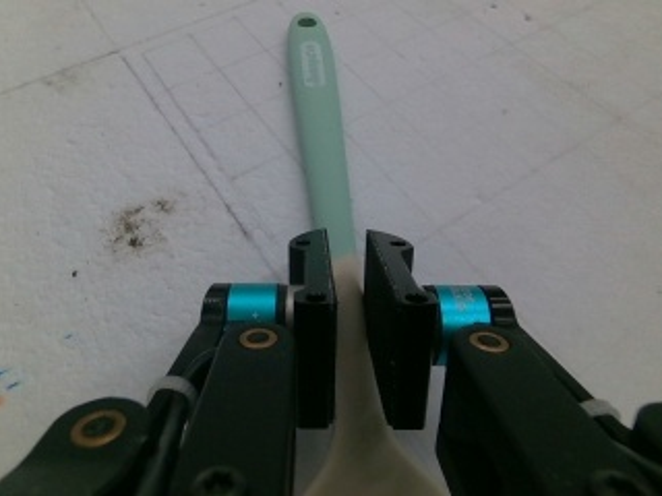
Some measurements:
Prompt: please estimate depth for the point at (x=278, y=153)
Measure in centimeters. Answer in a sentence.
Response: The z-distance from the camera to the point at (x=278, y=153) is 13.9 cm.

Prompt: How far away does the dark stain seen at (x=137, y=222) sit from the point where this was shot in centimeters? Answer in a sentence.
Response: The dark stain seen at (x=137, y=222) has a depth from the camera of 12.4 cm.

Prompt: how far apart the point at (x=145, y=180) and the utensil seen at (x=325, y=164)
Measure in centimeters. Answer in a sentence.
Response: The utensil seen at (x=325, y=164) lies at a distance from the point at (x=145, y=180) of about 5.4 cm.

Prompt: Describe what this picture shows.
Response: A black robotic gripper with bright blue parts is positioned around a utensil with a green handle and a pale lower part, over a marked, stained white surface.

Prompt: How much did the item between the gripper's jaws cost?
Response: The photo can't tell us what it cost.

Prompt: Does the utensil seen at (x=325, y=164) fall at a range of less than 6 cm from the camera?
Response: no

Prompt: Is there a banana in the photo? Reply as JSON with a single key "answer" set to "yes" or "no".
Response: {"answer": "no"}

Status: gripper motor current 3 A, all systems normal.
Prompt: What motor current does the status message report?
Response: The reported motor current is 3 A.

